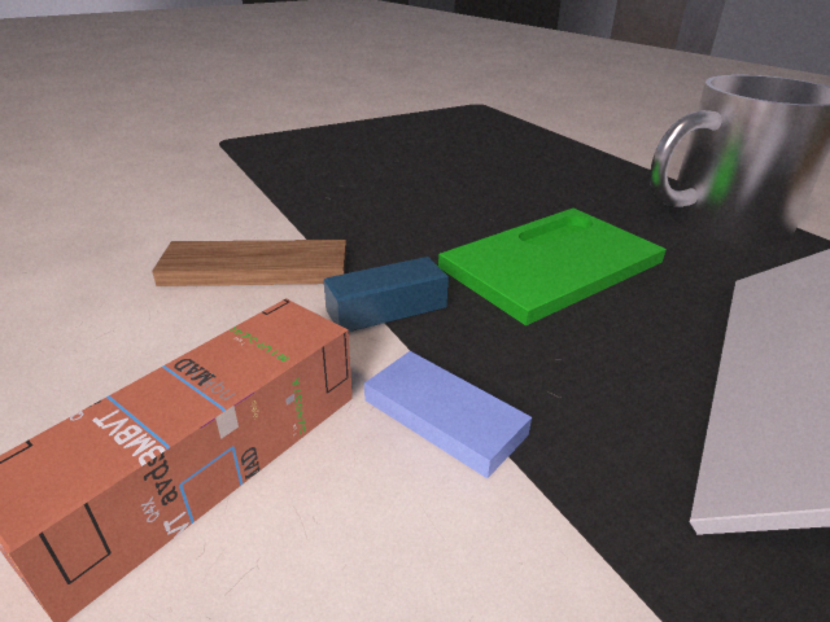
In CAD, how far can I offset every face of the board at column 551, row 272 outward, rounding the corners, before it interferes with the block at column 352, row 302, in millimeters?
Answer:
19 millimeters
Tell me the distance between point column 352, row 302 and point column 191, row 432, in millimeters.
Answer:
107 millimeters
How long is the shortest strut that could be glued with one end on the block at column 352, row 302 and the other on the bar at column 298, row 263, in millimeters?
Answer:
23 millimeters
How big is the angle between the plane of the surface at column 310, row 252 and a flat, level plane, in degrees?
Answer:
0°
